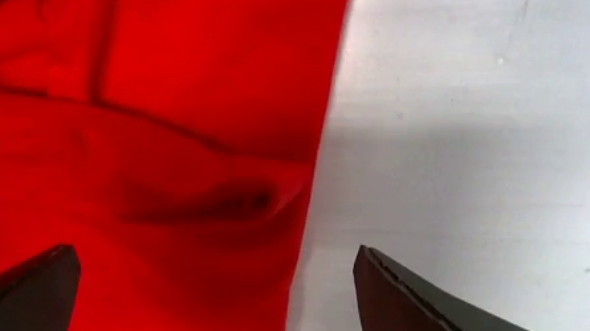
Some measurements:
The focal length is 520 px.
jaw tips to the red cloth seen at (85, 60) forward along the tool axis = 71 mm.
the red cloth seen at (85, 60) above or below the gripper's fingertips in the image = Above.
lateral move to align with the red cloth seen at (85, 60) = Left: 48 mm.
